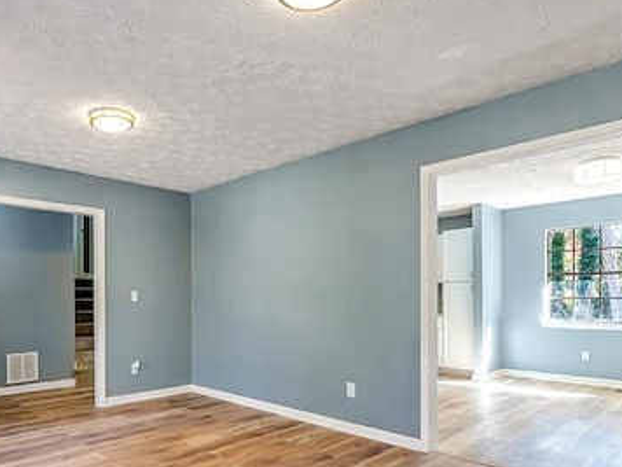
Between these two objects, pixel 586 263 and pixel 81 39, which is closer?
pixel 81 39

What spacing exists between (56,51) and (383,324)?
3.02m

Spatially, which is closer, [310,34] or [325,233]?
[310,34]

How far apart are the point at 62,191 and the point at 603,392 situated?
6.86 metres

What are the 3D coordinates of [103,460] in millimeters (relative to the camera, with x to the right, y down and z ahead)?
(-1522, 1668, 2928)

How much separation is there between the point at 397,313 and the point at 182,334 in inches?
113

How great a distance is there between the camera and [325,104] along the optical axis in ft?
11.1

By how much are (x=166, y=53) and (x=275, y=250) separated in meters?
2.58

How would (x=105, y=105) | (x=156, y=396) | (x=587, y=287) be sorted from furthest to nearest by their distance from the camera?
1. (x=587, y=287)
2. (x=156, y=396)
3. (x=105, y=105)

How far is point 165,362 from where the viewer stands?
5162 mm

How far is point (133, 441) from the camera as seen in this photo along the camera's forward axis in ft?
11.1

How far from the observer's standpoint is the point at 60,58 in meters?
2.50

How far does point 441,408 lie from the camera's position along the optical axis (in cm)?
498

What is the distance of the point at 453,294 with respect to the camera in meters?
7.51

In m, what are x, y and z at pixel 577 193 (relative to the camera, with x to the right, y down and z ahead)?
(3.40, -0.43, 6.72)

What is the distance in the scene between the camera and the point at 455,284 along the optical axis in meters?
7.52

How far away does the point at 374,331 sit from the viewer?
394cm

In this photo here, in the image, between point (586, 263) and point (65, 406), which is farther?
point (586, 263)

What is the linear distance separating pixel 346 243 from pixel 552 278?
14.7 ft

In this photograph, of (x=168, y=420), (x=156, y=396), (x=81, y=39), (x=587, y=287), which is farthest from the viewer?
(x=587, y=287)

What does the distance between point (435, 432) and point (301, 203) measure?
7.91 ft

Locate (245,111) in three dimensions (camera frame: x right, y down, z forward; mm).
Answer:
(-507, -852, 3396)

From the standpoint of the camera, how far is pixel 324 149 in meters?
4.43
